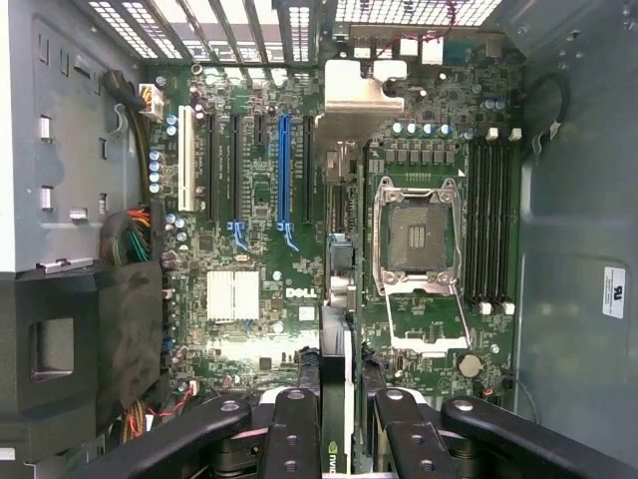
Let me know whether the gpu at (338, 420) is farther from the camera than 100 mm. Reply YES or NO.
YES

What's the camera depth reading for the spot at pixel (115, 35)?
276 mm

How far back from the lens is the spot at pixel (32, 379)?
202 mm

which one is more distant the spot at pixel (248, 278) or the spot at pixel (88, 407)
the spot at pixel (248, 278)

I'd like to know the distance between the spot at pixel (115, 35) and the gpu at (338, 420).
295 mm

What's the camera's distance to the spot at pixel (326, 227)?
338 mm

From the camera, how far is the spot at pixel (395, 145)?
338 mm

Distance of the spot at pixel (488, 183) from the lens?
340 mm

